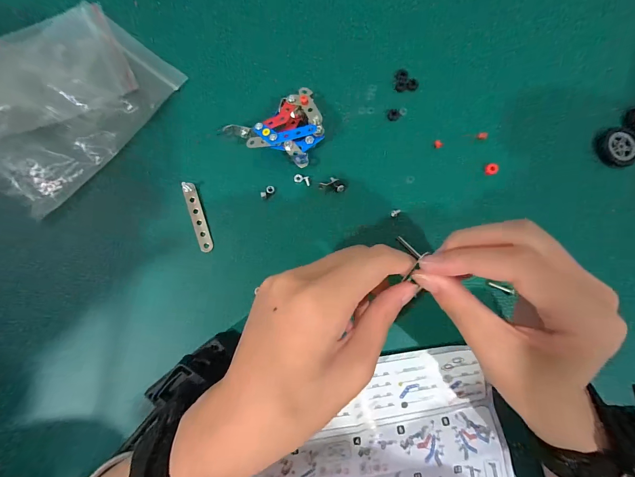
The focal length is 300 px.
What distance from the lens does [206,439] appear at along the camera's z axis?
0.493 feet

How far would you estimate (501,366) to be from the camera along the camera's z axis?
6.13 inches

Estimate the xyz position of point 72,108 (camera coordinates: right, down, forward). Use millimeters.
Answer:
(-198, -106, 243)

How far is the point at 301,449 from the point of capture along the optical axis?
22.7cm

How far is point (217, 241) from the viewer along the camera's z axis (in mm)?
248

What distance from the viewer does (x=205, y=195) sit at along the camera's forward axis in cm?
24.9

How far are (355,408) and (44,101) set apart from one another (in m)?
0.346

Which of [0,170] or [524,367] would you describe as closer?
[524,367]

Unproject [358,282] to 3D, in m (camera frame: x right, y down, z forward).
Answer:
(0.019, 0.020, 0.139)

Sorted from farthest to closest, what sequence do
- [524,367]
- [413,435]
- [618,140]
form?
[618,140] > [413,435] > [524,367]

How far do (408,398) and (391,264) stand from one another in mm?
149

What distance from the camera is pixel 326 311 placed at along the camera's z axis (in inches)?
5.05

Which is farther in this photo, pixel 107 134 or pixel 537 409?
pixel 107 134

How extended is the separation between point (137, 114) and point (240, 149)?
91 mm

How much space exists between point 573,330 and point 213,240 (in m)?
0.232

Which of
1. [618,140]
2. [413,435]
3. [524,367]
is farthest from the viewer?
[618,140]

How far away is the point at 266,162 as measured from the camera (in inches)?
10.04

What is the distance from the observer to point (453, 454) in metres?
0.232

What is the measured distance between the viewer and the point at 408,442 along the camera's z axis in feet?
0.766

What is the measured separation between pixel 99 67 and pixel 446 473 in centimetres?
42.7

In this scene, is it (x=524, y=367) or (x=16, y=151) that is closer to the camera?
(x=524, y=367)

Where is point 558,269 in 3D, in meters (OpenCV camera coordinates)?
(0.108, 0.014, 0.134)

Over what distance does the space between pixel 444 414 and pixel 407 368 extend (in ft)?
0.154
